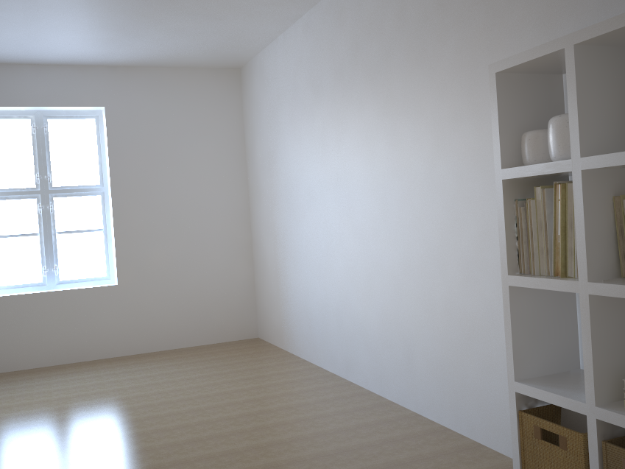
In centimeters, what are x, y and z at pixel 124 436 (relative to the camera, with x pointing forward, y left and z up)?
(385, 111, -119)

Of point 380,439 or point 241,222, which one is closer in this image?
point 380,439

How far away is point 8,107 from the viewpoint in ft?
19.5

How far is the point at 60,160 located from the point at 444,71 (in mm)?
4258

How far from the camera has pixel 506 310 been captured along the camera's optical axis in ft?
8.36

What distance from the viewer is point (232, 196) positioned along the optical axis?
6.69 metres

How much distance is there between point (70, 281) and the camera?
6303 mm

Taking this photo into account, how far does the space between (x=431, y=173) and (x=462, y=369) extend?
3.50ft

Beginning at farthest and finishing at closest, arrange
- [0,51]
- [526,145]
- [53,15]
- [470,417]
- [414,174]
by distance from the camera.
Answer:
1. [0,51]
2. [53,15]
3. [414,174]
4. [470,417]
5. [526,145]

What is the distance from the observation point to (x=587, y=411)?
2.20m

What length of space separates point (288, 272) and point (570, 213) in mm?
3716

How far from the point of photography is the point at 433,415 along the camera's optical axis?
3758 millimetres

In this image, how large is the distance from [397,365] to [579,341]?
1.57 meters

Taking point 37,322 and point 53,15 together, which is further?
point 37,322

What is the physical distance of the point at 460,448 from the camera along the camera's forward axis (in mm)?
3305

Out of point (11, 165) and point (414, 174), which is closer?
point (414, 174)

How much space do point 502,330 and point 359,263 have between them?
150 centimetres

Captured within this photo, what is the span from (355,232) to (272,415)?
4.40ft

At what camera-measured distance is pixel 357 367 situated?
4645mm

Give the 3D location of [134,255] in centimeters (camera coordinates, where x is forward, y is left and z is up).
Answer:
(631, 173, -20)

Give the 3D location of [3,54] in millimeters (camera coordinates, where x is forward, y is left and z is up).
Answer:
(5556, 2653, 1548)

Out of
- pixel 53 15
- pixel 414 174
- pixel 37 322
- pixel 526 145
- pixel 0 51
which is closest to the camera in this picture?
pixel 526 145

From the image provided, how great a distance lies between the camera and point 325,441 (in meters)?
3.54
